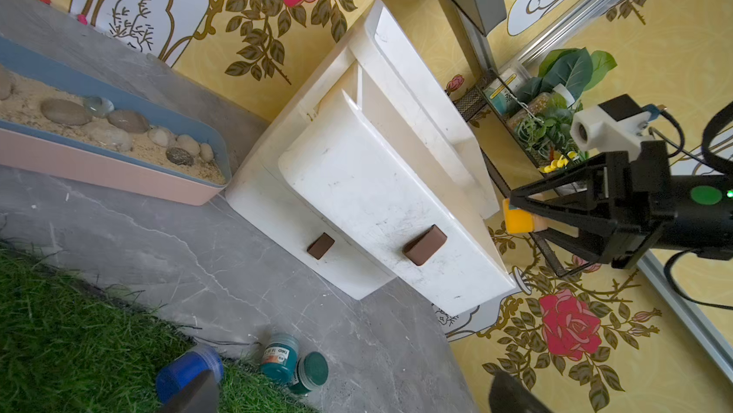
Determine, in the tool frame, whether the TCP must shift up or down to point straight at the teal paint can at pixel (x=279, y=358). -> It's down in the gripper's frame.
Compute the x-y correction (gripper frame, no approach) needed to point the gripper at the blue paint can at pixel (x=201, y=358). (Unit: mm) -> Move 111 millimeters to the left and 96 millimeters down.
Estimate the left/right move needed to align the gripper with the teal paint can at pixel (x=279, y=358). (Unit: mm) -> 67 millimeters to the left.
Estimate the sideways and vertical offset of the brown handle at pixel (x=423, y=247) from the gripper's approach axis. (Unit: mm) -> The sideways and vertical offset from the gripper's axis to the brown handle at pixel (x=423, y=247) is 65 millimeters to the right and 45 millimeters down.
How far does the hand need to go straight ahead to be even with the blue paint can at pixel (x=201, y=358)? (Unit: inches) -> Approx. 3.5 inches.
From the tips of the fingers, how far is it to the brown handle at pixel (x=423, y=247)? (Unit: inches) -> About 6.9 inches straight-line.
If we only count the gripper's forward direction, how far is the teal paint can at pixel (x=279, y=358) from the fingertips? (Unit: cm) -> Something like 13.1 centimeters.
